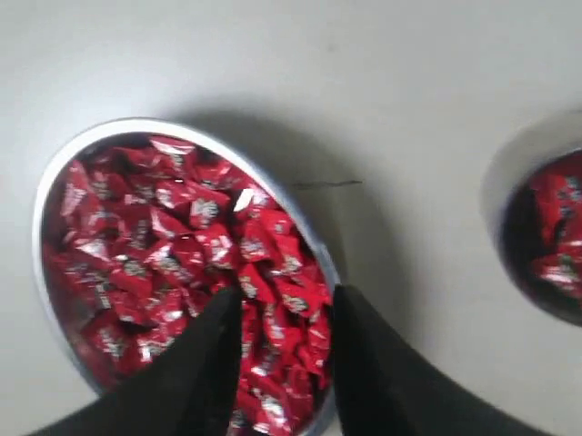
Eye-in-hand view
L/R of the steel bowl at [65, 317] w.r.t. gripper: left
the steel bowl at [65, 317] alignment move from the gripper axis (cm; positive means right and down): (-16.3, 12.8)
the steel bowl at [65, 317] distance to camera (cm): 33.6
